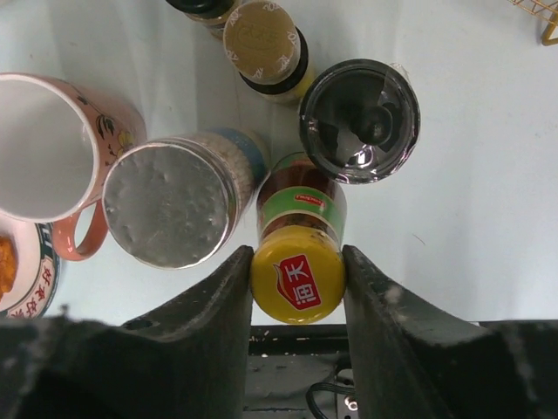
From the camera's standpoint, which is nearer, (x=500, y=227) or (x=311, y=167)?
(x=311, y=167)

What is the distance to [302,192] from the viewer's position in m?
0.170

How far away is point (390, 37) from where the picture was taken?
0.900 feet

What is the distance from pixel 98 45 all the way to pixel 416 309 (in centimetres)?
30.8

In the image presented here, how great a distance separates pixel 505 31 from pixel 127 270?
0.362 meters

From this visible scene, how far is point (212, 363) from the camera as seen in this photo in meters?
0.073

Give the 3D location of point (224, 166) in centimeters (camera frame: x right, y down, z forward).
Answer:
(-2.4, -1.9, 17.0)

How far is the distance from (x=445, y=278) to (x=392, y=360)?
0.937 feet

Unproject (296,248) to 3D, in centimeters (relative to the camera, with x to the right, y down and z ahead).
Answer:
(0.6, 1.3, 12.2)

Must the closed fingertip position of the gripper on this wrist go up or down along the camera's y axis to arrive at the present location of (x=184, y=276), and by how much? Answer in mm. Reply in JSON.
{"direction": "down", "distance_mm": 42}

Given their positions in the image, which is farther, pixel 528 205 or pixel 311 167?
pixel 528 205

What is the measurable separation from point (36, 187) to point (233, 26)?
177mm

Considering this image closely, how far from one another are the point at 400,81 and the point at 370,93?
17mm

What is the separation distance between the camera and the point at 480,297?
12.64 inches

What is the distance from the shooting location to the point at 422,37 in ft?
0.893

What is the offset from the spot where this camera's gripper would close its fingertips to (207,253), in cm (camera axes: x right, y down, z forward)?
(-3.9, 0.2, 1.8)

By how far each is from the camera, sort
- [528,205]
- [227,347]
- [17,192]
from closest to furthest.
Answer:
[227,347], [17,192], [528,205]

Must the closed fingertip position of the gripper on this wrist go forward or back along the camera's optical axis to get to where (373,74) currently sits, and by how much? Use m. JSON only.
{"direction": "forward", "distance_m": 0.030}

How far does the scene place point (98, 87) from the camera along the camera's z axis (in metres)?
0.302

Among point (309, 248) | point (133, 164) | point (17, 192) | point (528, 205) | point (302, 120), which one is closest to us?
point (309, 248)

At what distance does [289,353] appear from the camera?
0.348 m

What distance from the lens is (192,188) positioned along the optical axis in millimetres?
160

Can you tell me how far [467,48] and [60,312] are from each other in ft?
1.360

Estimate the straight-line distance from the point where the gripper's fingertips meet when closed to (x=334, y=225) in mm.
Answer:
20

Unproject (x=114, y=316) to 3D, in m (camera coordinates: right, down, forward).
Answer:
(-0.152, 0.099, 0.354)

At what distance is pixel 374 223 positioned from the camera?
1.022 feet

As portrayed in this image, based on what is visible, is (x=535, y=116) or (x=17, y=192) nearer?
(x=17, y=192)
